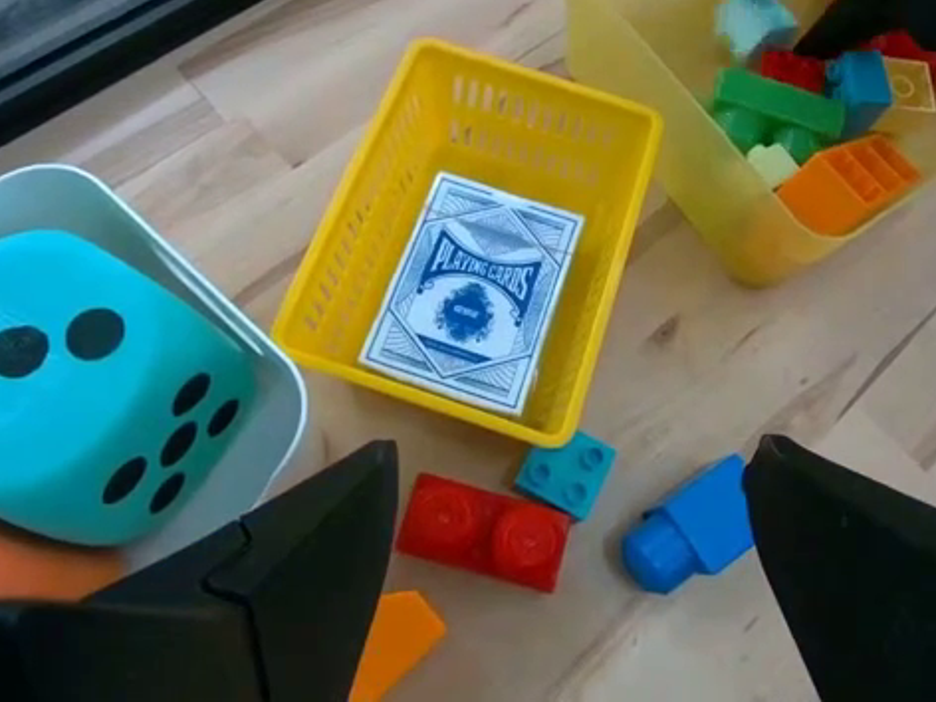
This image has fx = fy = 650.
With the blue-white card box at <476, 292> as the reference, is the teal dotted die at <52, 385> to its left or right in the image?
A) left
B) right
A
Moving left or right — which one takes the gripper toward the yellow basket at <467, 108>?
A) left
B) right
A
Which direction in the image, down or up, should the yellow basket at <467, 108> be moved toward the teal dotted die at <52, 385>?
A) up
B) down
B
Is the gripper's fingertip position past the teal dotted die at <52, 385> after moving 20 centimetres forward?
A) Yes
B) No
A
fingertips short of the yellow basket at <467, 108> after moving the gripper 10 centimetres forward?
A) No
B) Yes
B
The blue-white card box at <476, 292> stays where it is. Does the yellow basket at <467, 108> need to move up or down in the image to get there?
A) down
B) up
A
